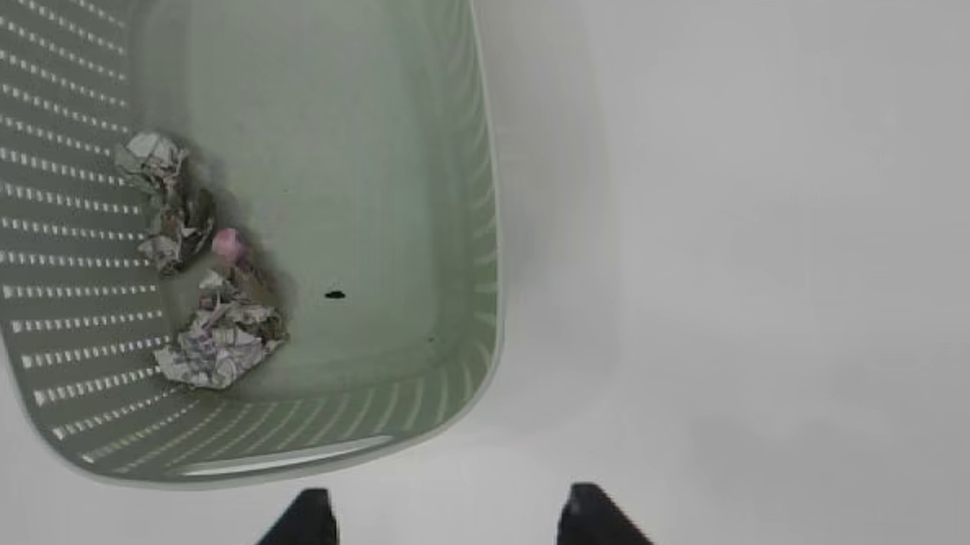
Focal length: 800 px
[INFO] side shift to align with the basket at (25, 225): left: 13.3 cm
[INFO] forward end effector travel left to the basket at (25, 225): 16.0 cm
